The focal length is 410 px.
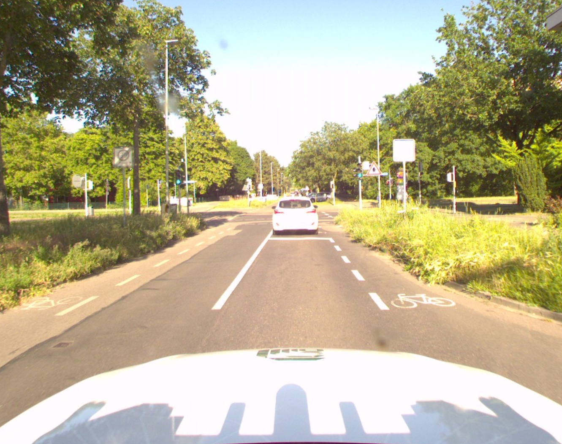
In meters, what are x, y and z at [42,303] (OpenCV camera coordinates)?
(-3.74, 1.25, 6.56)

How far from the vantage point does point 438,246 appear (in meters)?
7.94

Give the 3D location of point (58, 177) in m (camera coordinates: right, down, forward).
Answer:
(-33.18, -6.71, 60.91)

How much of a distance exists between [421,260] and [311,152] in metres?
49.1

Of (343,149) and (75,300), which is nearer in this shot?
(75,300)

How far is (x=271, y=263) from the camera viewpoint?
31.0 ft

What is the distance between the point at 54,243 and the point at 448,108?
2415 centimetres

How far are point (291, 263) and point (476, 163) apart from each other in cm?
4811

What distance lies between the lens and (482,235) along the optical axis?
28.0ft

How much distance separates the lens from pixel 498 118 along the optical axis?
2705cm

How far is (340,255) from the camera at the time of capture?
10.6 meters

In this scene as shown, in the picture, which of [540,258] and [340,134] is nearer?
[540,258]

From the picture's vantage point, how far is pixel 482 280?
20.7ft

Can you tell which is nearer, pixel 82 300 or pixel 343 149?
pixel 82 300

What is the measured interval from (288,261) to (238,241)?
479 cm

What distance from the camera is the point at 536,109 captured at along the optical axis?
24.9m

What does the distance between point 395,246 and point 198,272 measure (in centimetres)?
506

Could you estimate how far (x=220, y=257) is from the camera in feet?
34.5

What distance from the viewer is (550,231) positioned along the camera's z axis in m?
6.09

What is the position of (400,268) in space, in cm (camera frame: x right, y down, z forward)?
(245, 93, 847)

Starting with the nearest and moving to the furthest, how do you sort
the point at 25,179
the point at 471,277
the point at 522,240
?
the point at 471,277, the point at 522,240, the point at 25,179

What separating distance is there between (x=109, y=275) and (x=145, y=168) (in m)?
56.8

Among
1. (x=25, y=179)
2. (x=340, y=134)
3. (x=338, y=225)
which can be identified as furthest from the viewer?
(x=340, y=134)
